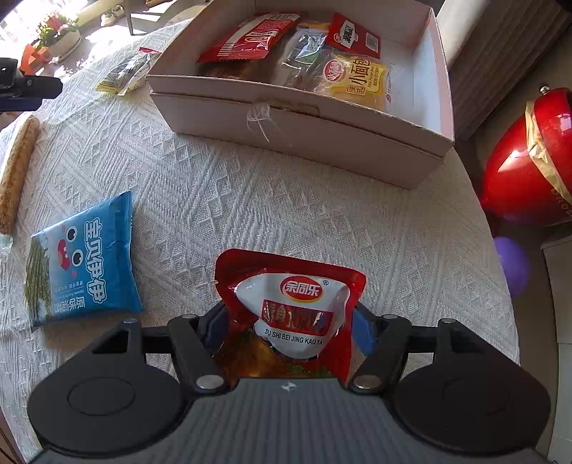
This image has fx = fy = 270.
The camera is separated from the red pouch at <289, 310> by 12.4cm.
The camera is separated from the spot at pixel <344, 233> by 18.3cm.
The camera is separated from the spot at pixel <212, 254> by 17.7cm.
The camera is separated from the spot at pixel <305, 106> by 13.7cm.
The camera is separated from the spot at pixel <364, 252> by 18.0cm.
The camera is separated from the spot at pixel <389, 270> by 17.8cm.
